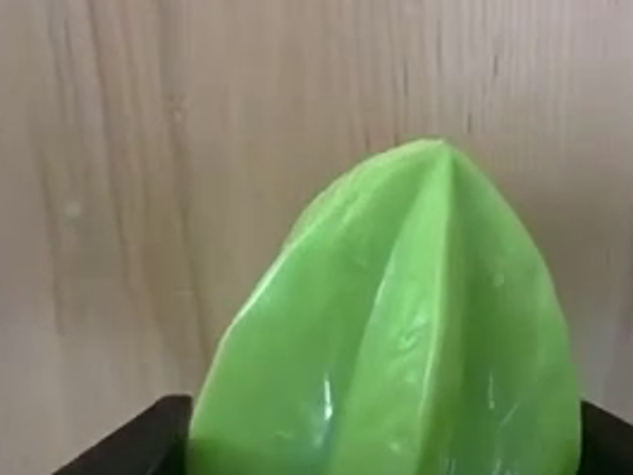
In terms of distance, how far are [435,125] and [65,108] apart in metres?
0.05

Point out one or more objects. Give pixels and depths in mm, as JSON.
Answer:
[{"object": "ribbed fruit", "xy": [385, 416], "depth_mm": 81}]

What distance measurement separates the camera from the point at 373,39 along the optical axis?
0.364 ft

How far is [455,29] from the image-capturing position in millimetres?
111

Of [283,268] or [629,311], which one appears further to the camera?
[629,311]

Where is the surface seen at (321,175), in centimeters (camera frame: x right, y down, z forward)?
(0.1, -0.9, 11.6)

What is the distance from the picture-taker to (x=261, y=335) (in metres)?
0.09

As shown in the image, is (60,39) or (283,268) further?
(60,39)

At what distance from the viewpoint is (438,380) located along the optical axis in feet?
0.26

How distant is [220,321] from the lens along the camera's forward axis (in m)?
0.12

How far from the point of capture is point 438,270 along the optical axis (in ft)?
0.27

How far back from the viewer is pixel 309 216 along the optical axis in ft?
0.30

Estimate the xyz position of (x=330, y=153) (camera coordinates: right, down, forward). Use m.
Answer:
(0.002, -0.012, 0.116)

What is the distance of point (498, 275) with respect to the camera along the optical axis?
8.7 centimetres

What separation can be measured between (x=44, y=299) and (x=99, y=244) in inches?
0.51

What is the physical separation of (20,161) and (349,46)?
0.05m

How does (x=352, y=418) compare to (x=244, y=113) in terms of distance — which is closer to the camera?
(x=352, y=418)
